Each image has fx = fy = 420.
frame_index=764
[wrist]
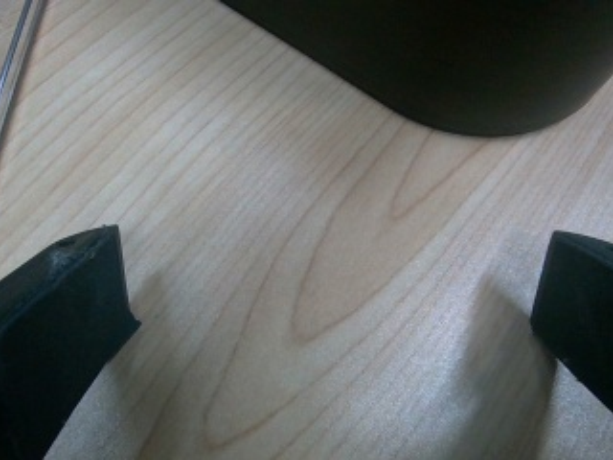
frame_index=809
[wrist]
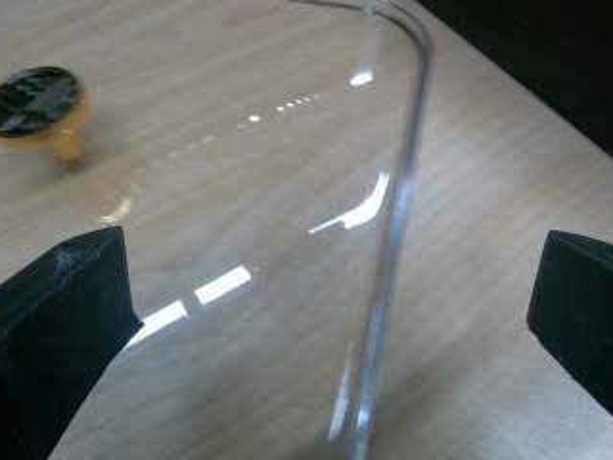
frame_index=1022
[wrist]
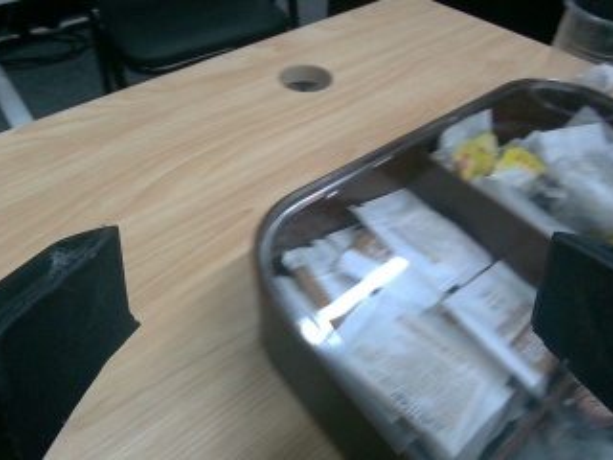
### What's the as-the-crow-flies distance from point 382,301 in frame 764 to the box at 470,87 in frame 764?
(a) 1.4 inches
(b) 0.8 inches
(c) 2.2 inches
c

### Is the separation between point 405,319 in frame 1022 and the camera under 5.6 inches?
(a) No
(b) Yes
a

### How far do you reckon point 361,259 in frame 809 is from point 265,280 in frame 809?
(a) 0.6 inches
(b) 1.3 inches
b

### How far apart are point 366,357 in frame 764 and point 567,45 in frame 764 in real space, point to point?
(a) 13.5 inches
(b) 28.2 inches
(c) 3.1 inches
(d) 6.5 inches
c

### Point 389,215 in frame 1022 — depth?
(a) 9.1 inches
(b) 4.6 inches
a

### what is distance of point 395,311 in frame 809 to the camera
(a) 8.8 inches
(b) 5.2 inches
b

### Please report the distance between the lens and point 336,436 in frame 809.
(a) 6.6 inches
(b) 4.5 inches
b

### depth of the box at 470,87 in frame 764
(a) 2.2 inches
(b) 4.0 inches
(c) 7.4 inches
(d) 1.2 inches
b

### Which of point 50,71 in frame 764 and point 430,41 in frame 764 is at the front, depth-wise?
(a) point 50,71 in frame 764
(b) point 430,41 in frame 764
b

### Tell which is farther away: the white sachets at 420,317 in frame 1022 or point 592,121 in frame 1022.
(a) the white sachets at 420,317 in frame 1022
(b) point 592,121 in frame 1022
b

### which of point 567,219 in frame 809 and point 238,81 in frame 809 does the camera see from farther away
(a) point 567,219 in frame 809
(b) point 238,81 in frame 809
b

